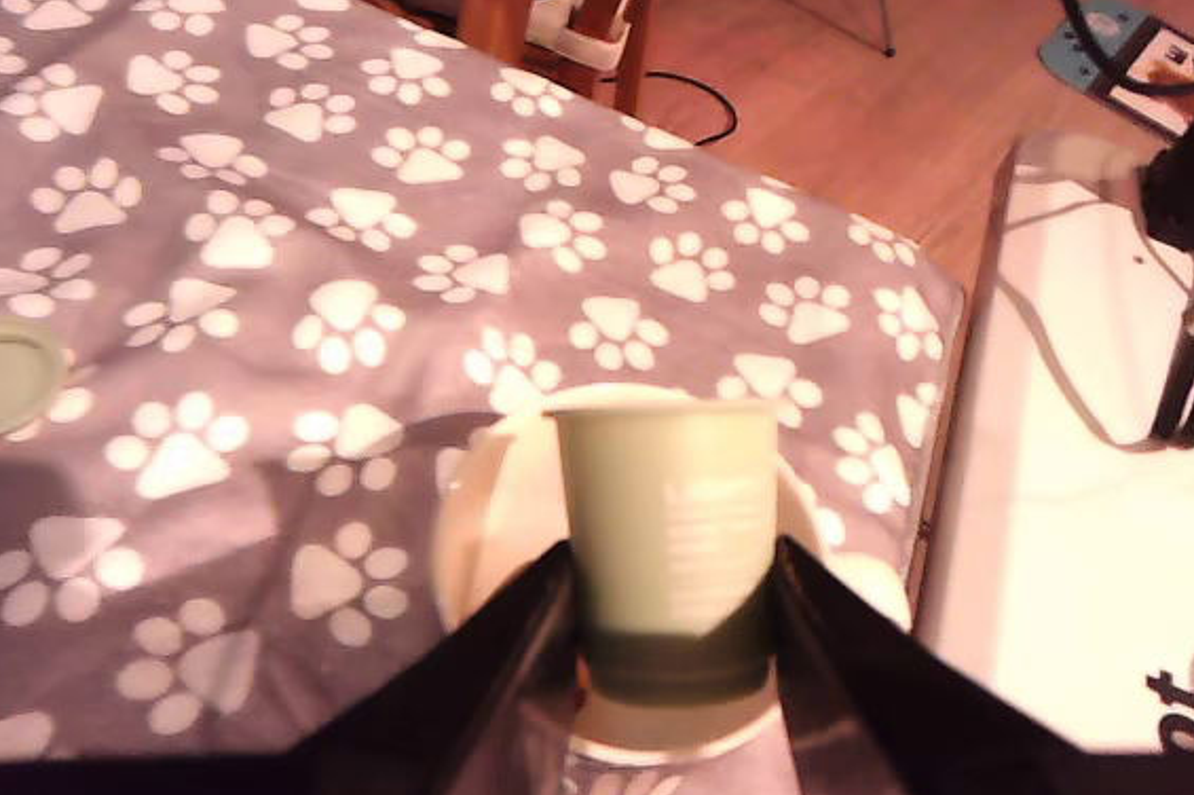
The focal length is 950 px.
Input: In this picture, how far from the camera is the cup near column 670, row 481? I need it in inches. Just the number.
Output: 4.3
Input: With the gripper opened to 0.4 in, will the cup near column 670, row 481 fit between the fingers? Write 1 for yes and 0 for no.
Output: 0
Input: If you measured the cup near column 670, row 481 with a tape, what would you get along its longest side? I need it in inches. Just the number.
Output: 1.4
